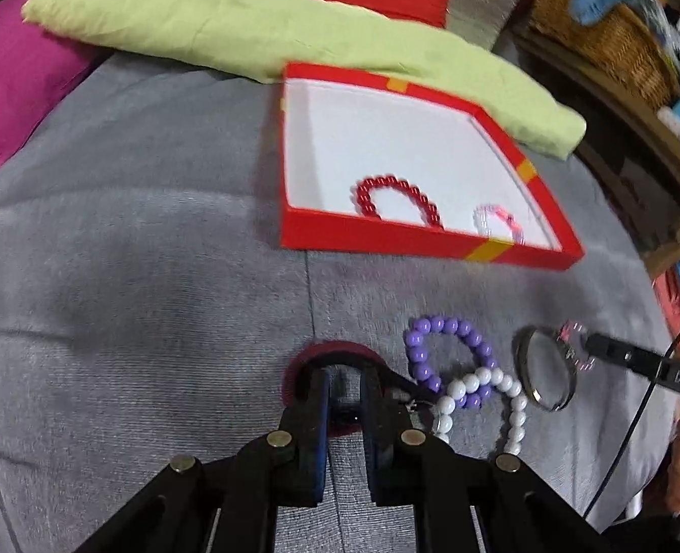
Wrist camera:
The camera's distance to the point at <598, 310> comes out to 9.0 inches.
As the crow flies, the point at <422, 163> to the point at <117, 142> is 10.6 inches.
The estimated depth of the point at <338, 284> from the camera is 6.7 inches.
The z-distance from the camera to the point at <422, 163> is 10.1 inches.
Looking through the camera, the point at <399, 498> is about 2.5 inches away.
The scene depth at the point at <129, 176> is 7.1 inches.
